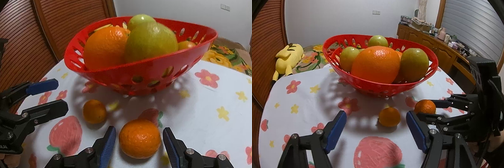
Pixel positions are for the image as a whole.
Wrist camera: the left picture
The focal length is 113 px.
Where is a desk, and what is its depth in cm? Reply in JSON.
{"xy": [206, 117], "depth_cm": 14.5}
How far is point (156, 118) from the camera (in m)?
0.157
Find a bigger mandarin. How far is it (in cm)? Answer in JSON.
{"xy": [140, 139], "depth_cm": 10.4}
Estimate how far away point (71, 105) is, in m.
0.194
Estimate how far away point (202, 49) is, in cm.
7.9
